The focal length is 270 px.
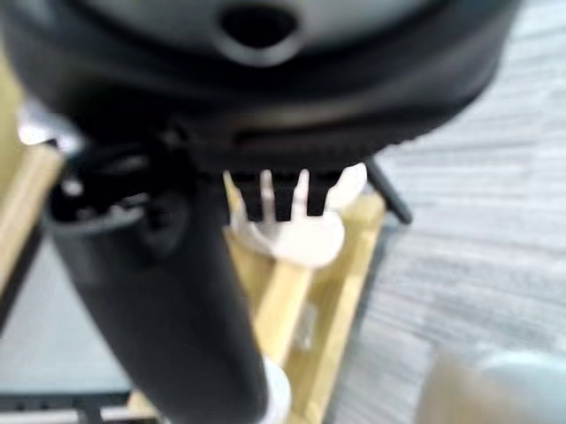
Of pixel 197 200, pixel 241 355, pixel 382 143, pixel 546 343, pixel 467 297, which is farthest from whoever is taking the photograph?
pixel 467 297

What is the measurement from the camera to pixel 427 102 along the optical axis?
0.052m

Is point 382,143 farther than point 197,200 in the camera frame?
No

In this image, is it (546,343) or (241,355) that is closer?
(241,355)

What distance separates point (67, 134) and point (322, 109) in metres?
0.057

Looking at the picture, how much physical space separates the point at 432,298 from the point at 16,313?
0.653 m

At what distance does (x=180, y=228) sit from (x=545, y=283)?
23.79 inches

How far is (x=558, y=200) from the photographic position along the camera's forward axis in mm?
468

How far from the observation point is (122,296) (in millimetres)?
77

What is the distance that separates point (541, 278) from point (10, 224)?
2.323ft

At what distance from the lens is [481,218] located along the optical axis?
53.7cm

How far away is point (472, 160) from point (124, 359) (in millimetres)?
709

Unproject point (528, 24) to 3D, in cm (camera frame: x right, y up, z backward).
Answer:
(57.7, 45.5, -60.8)

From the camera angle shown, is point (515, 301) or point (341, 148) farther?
point (515, 301)

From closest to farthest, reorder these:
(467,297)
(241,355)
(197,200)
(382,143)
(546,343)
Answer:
(382,143)
(197,200)
(241,355)
(546,343)
(467,297)

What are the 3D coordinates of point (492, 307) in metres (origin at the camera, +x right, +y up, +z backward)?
(0.377, -0.161, -0.477)

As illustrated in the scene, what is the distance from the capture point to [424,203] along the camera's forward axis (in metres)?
0.623

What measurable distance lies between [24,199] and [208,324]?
0.735 ft

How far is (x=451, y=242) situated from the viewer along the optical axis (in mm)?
557

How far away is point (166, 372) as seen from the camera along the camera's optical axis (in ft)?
0.308

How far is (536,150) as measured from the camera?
0.517 m

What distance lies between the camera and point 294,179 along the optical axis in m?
0.108

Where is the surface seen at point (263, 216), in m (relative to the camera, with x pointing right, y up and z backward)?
(-0.010, 0.001, -0.133)
